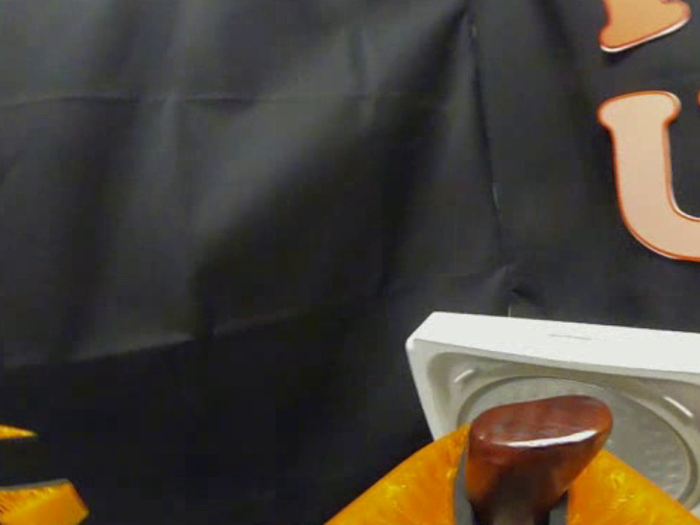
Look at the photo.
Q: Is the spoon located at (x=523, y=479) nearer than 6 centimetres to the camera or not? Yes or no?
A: no
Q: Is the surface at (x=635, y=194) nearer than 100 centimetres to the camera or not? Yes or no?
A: yes
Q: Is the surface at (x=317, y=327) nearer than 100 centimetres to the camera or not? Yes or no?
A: yes
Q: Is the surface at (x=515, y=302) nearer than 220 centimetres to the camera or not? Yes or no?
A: yes
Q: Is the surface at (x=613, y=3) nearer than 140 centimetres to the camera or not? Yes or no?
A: yes
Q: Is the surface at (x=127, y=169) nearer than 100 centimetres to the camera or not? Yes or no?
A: yes
